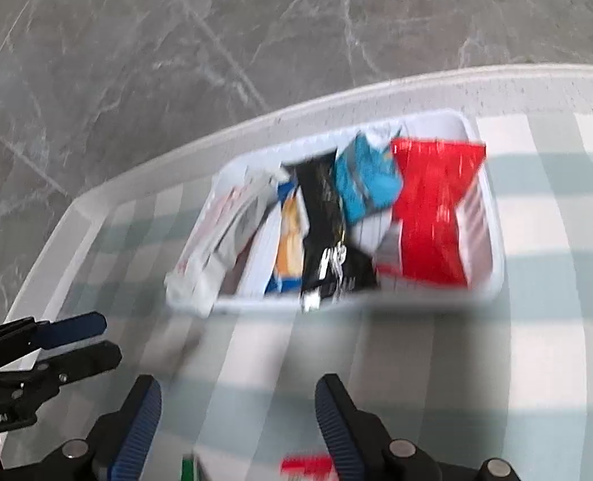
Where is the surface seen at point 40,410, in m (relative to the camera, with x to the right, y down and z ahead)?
(-0.322, 0.211, 0.318)

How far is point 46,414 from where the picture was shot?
30.7 centimetres

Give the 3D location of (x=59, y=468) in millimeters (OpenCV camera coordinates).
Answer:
(-51, 49, 51)

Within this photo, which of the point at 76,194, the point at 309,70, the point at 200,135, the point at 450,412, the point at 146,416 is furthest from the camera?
the point at 76,194

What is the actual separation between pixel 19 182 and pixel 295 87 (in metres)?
0.50

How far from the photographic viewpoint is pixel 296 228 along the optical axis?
265 millimetres

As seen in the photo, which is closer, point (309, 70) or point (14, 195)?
point (309, 70)

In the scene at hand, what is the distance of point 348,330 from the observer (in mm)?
231

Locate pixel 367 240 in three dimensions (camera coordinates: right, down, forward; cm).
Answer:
(5.6, -0.1, 27.2)

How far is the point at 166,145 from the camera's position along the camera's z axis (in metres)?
0.42

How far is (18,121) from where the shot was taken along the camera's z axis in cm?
40.6

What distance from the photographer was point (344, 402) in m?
0.09

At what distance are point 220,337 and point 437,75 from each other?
0.30 meters

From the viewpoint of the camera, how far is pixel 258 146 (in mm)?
380

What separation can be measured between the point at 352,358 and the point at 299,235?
9.7 cm

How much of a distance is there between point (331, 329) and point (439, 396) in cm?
9.0

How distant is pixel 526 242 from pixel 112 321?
1.361 ft

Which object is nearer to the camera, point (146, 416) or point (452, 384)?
point (146, 416)

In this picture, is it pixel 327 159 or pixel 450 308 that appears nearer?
pixel 450 308

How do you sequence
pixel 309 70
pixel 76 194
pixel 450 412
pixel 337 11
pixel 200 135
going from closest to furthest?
pixel 450 412 → pixel 337 11 → pixel 309 70 → pixel 200 135 → pixel 76 194

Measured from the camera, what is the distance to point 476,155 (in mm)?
219

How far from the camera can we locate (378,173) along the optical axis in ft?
0.81

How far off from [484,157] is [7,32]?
525 mm
